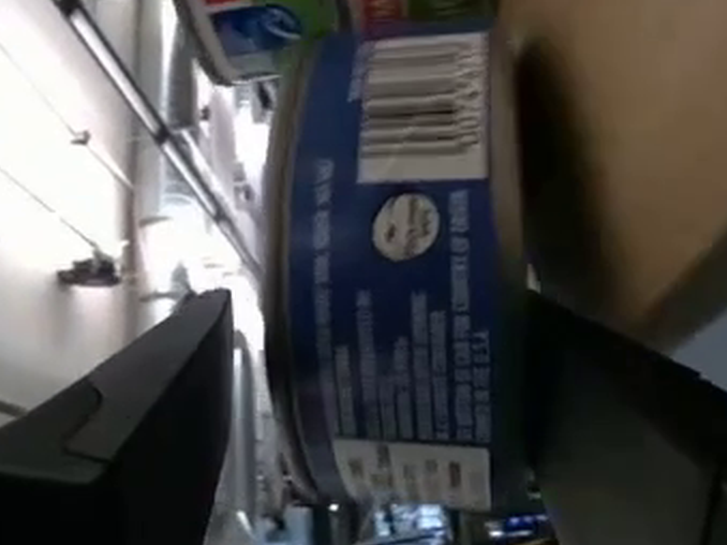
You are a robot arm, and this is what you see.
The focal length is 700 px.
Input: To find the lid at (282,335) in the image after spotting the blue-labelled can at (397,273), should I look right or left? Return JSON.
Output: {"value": "left"}
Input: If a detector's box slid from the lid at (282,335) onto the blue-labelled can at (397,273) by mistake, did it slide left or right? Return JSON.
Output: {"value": "right"}
